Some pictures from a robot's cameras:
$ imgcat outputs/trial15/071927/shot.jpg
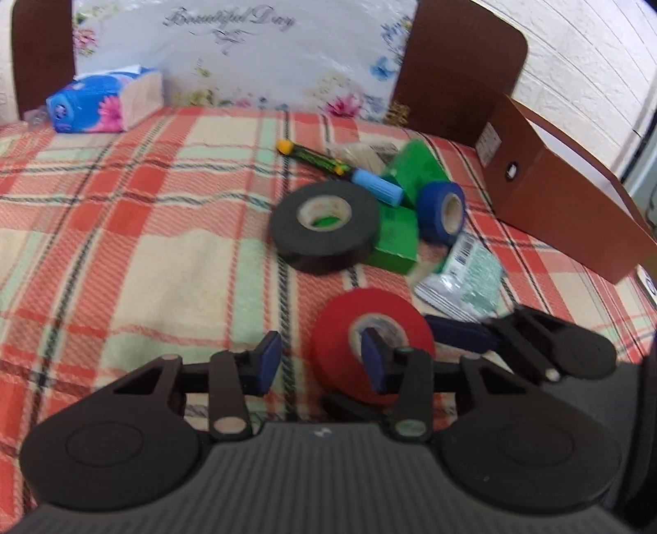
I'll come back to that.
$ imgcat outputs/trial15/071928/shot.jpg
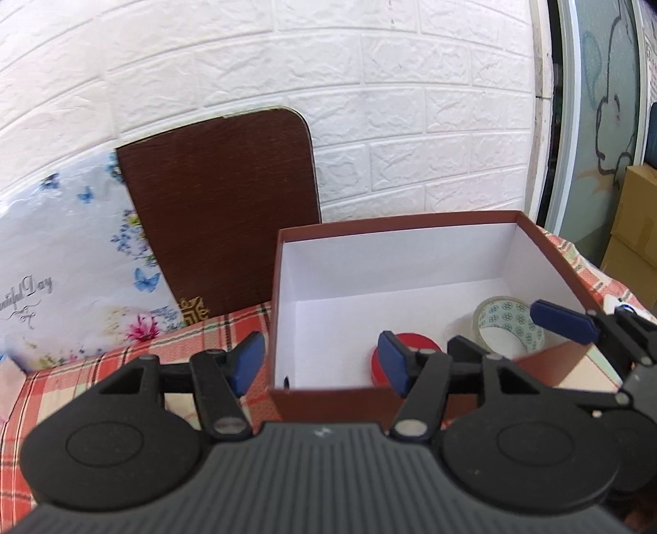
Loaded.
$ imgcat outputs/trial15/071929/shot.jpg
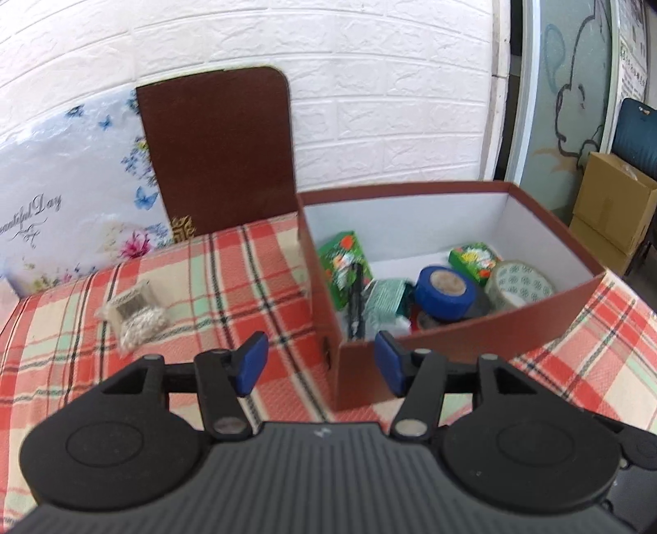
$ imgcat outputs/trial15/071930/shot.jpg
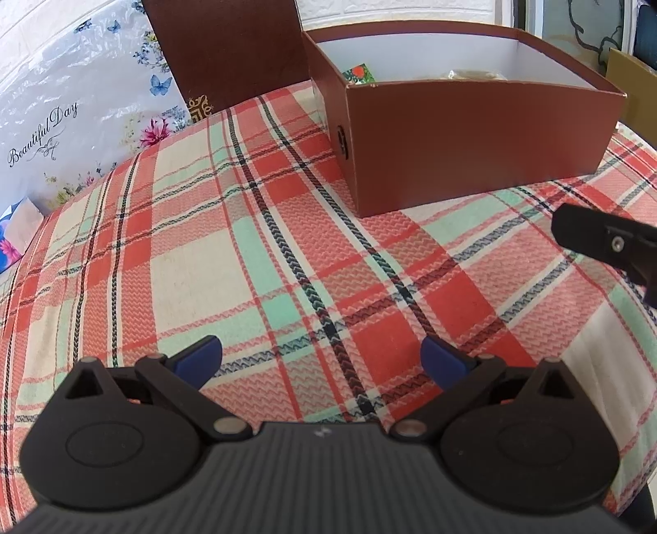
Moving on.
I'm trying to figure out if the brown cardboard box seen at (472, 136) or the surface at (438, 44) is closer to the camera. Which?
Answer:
The brown cardboard box seen at (472, 136).
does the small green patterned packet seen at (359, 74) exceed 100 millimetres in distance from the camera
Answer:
Yes.
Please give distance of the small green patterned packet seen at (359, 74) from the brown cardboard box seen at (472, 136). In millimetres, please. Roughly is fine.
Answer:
~161 millimetres.
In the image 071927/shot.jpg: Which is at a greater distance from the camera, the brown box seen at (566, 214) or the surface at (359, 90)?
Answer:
The surface at (359, 90).
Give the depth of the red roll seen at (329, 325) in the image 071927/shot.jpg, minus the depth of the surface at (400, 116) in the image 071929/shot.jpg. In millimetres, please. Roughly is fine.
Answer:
-355 millimetres.
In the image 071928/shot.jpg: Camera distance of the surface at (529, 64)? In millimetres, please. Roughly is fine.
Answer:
~385 millimetres.
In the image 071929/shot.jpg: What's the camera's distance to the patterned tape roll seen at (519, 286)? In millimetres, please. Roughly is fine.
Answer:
~321 millimetres.
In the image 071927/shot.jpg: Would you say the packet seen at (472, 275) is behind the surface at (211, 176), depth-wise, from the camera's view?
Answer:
No.
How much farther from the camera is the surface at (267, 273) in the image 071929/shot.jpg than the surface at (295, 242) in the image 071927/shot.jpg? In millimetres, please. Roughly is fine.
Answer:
175 millimetres.
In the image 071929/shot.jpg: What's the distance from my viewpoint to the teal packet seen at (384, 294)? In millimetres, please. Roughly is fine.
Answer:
~289 millimetres.
